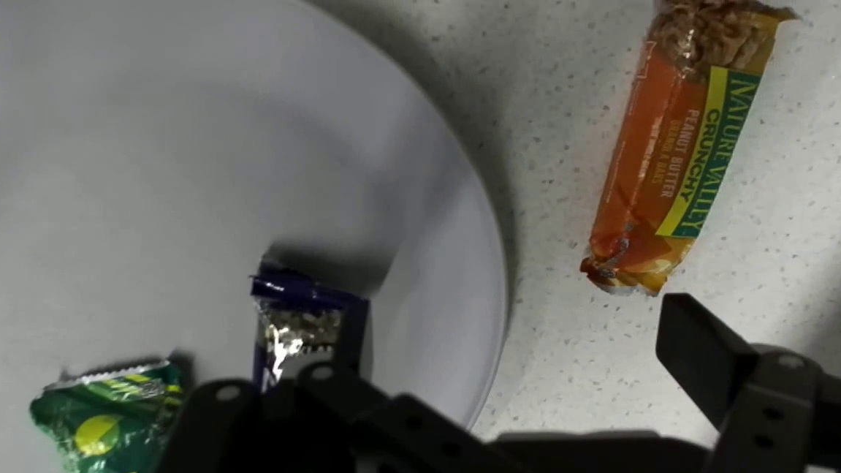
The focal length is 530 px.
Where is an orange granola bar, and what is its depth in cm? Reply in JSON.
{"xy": [674, 154], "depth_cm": 20.8}
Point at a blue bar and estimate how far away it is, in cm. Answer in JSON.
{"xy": [301, 321], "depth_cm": 20.5}
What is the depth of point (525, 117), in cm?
21.4
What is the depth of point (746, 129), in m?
0.239
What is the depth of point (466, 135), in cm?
21.1
